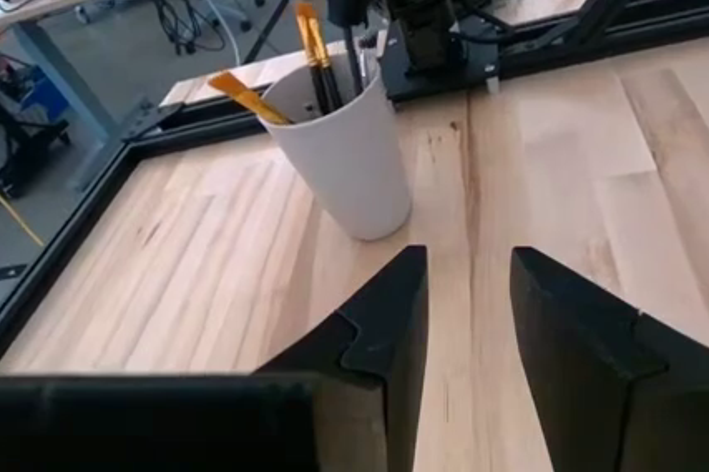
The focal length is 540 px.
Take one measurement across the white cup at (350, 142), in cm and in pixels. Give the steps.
Physical span ≈ 13.4 cm
Edge pixels: (299, 70), (406, 220)
Apparent span = √((406 − 299)² + (220 − 70)²) = 184 px
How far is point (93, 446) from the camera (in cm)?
3.6
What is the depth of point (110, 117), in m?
2.65
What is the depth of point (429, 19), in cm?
49.7
